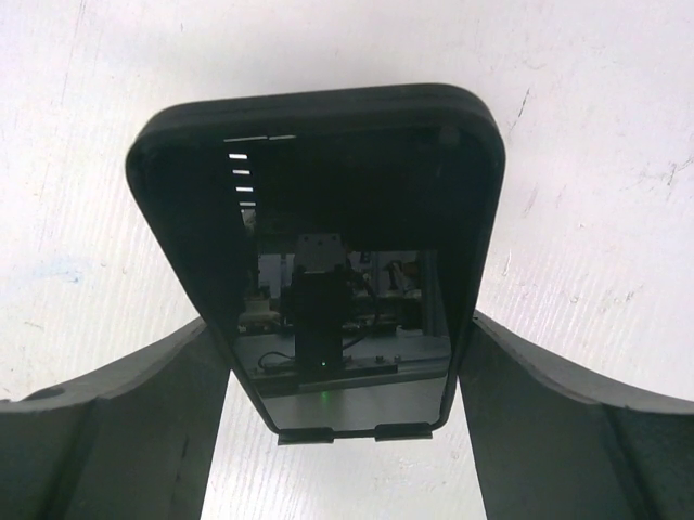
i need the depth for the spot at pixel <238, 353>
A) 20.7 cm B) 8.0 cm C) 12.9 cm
C

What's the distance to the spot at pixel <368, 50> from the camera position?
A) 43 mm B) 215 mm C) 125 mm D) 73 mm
B

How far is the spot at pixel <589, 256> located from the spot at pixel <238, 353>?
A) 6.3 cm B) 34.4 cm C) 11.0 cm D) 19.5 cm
D

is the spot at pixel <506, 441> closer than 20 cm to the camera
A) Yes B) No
A

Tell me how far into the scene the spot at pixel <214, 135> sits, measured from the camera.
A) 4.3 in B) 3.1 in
B

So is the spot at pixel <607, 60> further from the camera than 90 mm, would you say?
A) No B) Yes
B

